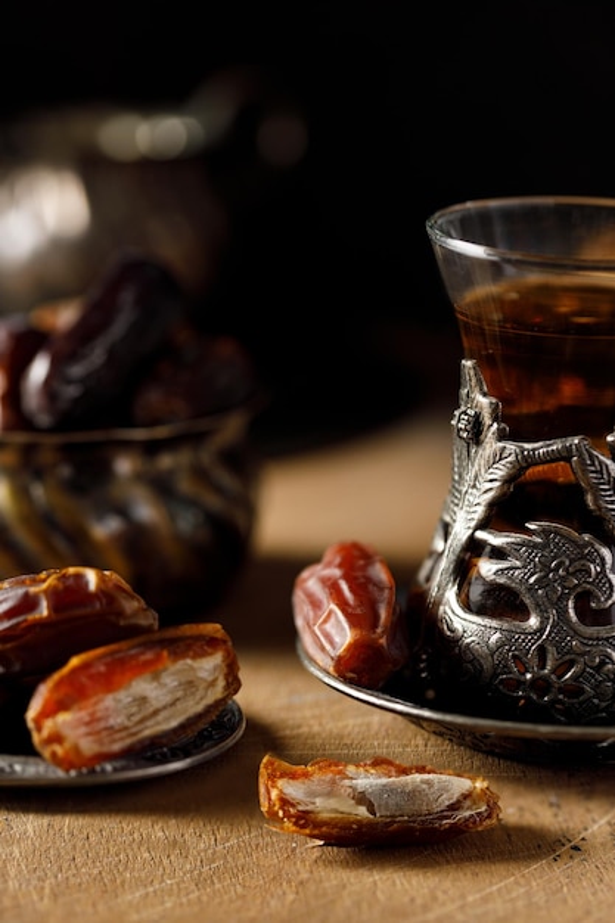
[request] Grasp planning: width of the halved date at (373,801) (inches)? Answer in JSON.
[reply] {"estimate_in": 0.6}
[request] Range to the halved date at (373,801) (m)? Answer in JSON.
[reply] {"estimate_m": 0.363}
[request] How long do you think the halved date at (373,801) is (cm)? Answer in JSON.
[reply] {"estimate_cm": 4.1}
